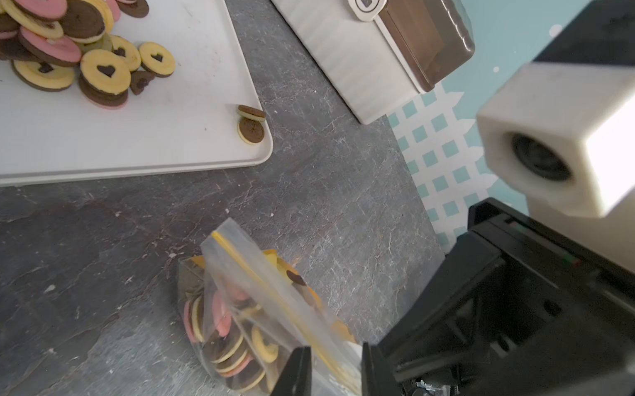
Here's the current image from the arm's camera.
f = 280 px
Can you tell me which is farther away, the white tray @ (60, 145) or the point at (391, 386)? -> white tray @ (60, 145)
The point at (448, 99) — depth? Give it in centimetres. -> 59.5
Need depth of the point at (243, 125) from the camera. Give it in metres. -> 0.321
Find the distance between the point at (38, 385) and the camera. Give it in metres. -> 0.166
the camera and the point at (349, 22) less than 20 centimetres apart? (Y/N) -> N
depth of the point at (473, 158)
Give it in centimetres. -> 58.5
